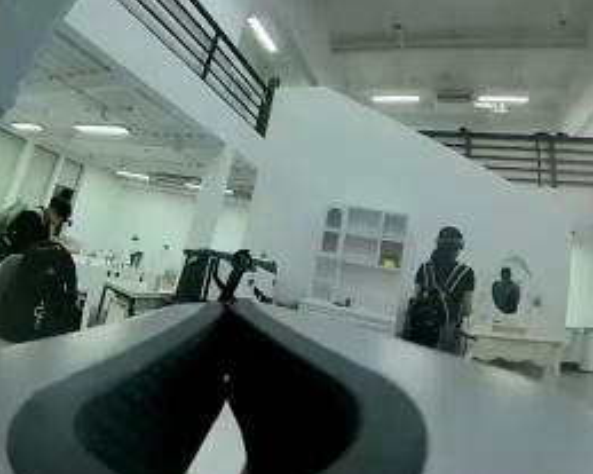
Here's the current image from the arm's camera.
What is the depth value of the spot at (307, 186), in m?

4.502 meters

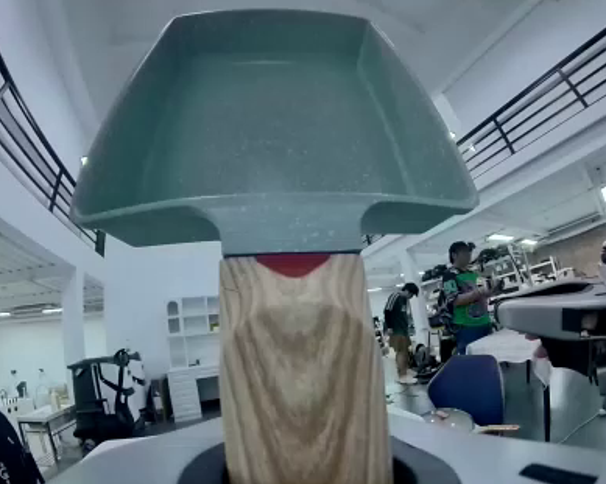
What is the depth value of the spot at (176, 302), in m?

3.559 meters

